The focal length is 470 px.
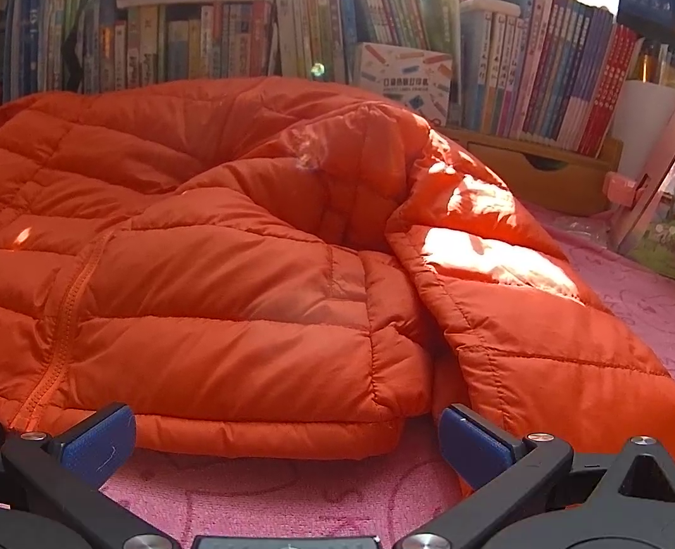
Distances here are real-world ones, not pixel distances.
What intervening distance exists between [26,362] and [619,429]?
0.274m

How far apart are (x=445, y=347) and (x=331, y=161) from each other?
14.4 centimetres

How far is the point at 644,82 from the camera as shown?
1.663 feet

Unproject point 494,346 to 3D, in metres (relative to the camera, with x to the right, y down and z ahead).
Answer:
(0.068, 0.030, 0.196)

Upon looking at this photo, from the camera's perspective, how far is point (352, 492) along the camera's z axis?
18.2 centimetres

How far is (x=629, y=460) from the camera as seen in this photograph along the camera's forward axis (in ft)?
0.242

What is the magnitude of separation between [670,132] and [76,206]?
0.625 meters

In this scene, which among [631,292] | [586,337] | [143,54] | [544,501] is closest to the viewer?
[544,501]

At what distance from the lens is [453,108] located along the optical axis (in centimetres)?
58.5

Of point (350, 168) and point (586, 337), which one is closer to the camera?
point (586, 337)

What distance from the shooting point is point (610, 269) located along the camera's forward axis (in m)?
0.450

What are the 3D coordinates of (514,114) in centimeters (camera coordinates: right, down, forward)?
(24.0, -21.3, 57.9)

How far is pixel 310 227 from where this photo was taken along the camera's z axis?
30.1cm

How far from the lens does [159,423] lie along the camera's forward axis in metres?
0.172

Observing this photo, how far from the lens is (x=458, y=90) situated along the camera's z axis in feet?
1.897

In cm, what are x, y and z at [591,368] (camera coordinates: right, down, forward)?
(11.6, 4.1, 19.0)

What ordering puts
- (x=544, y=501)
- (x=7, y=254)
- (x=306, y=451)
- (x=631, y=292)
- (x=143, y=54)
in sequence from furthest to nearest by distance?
(x=143, y=54)
(x=631, y=292)
(x=7, y=254)
(x=306, y=451)
(x=544, y=501)

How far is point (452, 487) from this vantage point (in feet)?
0.619

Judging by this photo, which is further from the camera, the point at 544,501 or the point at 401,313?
the point at 401,313

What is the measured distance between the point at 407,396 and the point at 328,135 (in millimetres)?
182

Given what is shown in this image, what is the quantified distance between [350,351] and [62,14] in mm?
560

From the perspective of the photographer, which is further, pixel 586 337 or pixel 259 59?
pixel 259 59

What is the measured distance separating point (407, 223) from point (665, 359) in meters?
0.233
